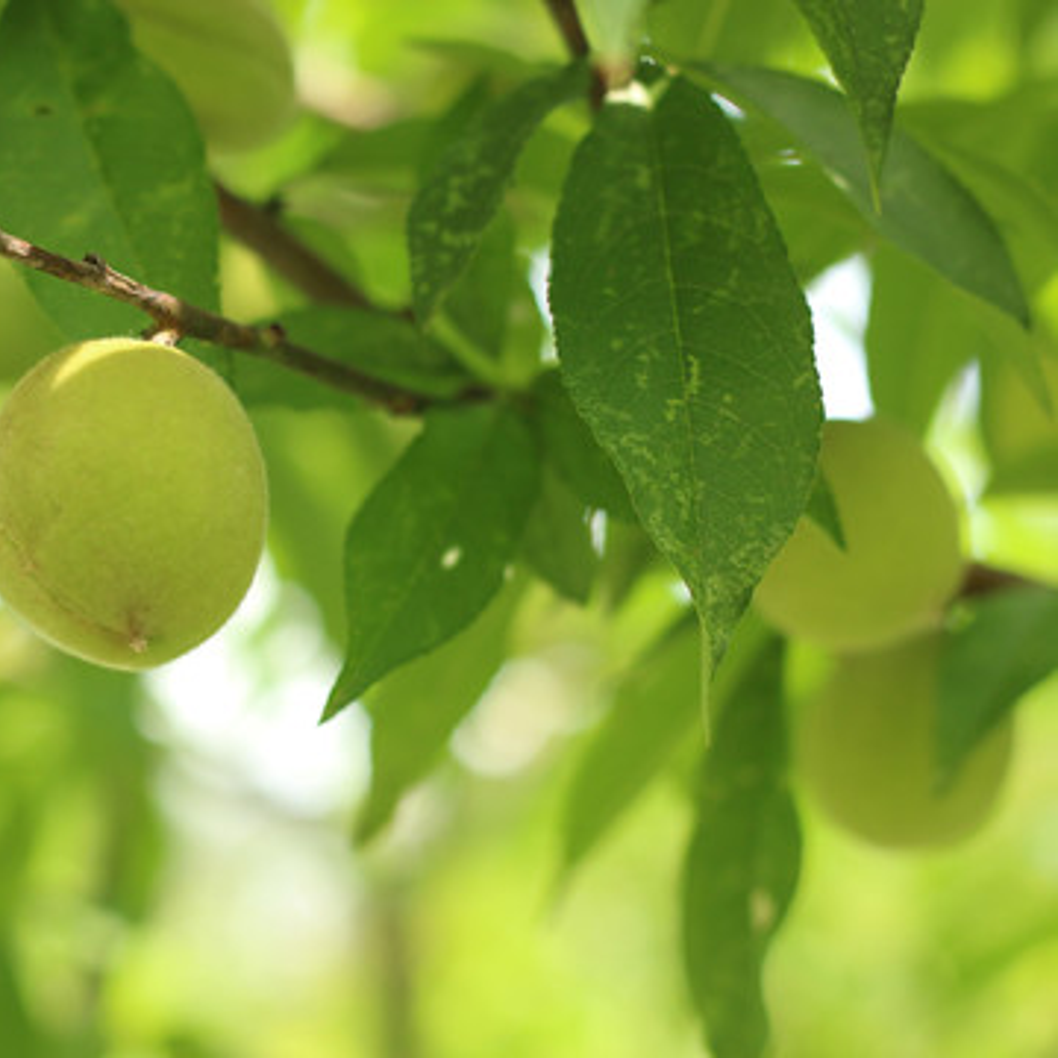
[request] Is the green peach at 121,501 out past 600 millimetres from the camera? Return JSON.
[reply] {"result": false}
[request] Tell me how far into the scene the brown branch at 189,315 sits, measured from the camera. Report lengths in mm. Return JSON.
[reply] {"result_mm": 370}
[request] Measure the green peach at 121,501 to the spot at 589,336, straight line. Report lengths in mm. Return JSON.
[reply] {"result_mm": 68}
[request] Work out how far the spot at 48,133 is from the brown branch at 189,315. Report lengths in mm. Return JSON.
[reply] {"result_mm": 48}
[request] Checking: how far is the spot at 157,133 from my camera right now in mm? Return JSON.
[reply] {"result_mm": 400}
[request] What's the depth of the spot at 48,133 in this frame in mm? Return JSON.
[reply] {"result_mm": 400}
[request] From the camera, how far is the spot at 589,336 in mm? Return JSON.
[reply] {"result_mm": 360}
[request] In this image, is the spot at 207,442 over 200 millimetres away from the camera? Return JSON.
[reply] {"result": true}
